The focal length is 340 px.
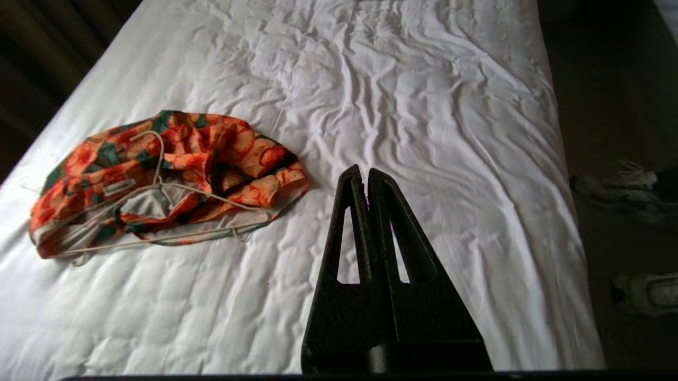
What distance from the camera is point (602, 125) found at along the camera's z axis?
4.731 ft

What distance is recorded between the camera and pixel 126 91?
2.805 feet

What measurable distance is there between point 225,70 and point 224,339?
648 millimetres

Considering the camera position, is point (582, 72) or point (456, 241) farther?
point (582, 72)

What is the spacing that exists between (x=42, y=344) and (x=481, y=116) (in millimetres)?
906

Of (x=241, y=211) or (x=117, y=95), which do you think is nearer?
(x=241, y=211)

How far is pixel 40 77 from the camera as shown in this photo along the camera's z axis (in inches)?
55.49

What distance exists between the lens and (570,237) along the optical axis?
0.59 metres

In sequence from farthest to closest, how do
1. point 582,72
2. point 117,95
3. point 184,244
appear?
point 582,72 → point 117,95 → point 184,244

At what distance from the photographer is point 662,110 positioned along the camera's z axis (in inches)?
48.37

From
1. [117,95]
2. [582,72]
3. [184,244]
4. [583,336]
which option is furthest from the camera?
[582,72]

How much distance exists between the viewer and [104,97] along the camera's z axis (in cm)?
84.8

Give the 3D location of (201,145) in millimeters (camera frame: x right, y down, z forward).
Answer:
(-266, -92, 656)

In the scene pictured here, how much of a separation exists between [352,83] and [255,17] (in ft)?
1.34

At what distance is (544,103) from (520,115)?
0.07m

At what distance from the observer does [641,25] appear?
137.8 cm

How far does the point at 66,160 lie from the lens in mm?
716

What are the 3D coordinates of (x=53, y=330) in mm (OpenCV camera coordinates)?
(-483, 233, 573)

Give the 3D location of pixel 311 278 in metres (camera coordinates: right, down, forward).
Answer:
(-0.048, 0.143, 0.572)

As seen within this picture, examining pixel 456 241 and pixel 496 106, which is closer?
pixel 456 241

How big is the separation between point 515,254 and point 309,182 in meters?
0.39

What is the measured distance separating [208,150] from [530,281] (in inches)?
23.66

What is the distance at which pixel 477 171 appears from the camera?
646 mm
